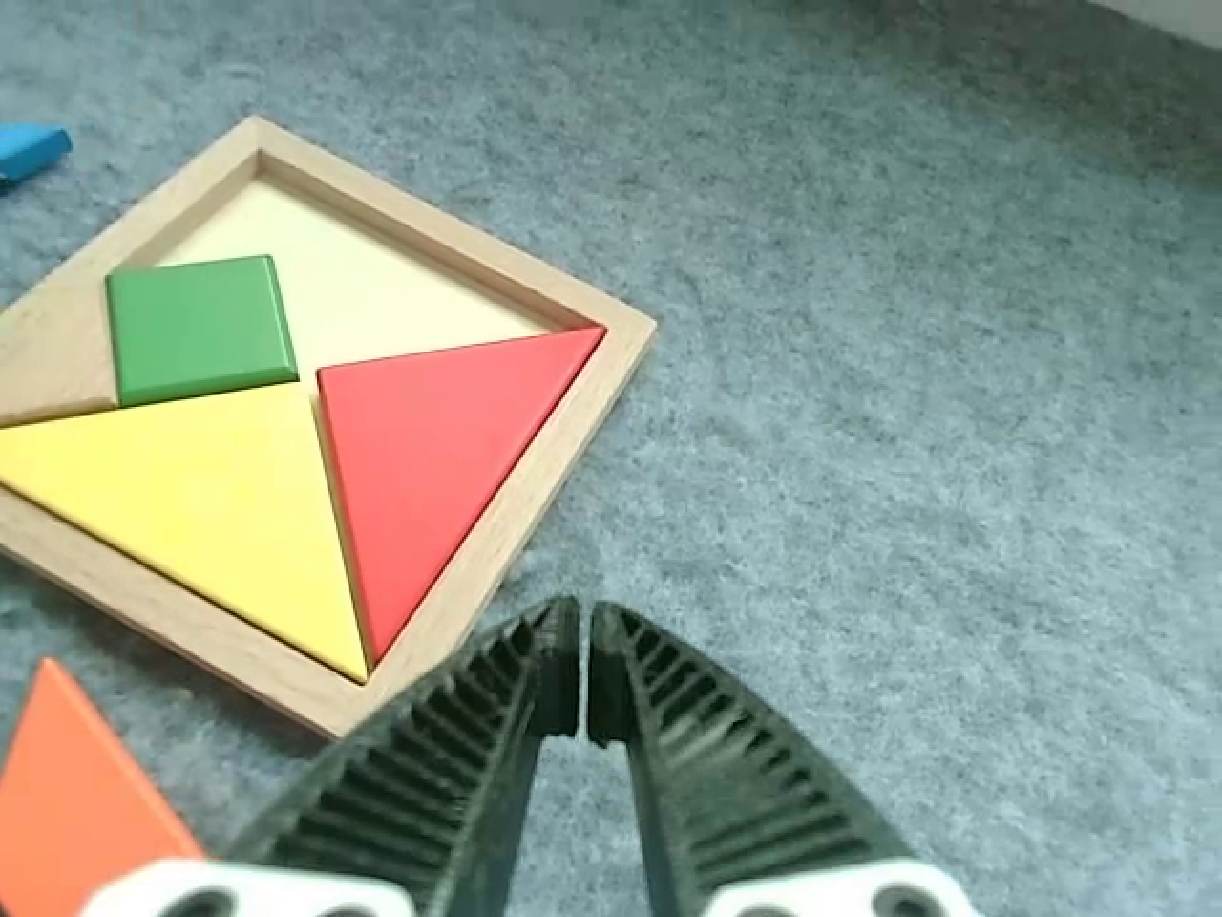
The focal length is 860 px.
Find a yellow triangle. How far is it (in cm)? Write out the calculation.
Position in the image: (205, 488)
Edges: (171, 576), (275, 387)
Span in pixels = sqrt((275 - 171)^2 + (576 - 387)^2) = 216 px
Real span ≈ 4.5 cm
Depth = focal length * real span / span in pixels = 860 * 4.5 / 216 = 17.9 cm
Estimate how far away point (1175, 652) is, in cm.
20.8
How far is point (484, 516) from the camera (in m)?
0.18
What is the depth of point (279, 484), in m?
0.17
